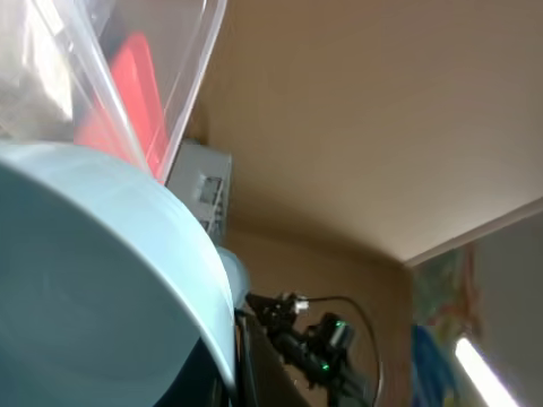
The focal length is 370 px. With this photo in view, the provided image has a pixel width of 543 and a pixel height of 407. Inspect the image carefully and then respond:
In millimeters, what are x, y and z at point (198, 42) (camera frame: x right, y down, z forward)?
(-56, -123, 275)

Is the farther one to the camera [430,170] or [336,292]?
[336,292]

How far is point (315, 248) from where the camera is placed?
4.138 feet

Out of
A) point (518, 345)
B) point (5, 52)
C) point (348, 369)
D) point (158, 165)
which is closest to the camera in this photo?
point (5, 52)

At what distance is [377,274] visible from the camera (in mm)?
1221

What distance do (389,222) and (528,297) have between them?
198.0 cm

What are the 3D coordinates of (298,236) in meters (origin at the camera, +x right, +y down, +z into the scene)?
(0.084, 0.109, 1.211)

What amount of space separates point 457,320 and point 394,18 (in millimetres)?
2400

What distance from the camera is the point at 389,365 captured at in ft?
3.587

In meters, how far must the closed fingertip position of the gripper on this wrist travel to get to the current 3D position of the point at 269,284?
1.133

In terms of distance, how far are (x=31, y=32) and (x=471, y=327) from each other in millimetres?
2779

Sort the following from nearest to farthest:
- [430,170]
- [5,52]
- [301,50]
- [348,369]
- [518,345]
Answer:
[5,52] < [301,50] < [348,369] < [430,170] < [518,345]

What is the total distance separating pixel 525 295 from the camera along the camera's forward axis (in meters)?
2.420

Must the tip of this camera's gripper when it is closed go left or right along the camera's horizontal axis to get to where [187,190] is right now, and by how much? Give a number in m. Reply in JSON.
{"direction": "left", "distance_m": 0.149}

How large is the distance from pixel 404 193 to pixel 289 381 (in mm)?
858

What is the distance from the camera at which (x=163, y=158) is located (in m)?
0.233

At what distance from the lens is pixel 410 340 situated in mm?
1134

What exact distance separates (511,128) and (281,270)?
0.776 metres

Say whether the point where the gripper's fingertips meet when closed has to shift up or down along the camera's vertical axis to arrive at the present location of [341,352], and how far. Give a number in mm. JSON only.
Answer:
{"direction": "down", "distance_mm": 246}

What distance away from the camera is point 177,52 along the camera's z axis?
0.271 m

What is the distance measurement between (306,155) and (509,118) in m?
0.366

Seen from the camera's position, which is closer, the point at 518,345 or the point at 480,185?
the point at 480,185

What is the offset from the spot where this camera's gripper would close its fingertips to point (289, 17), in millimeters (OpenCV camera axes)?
(34, -301, 435)

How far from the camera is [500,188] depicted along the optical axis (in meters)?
0.775

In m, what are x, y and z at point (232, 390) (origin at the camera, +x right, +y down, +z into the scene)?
(-0.007, 0.033, 0.065)

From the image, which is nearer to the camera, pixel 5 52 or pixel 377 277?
pixel 5 52

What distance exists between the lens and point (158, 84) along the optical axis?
26.9 centimetres
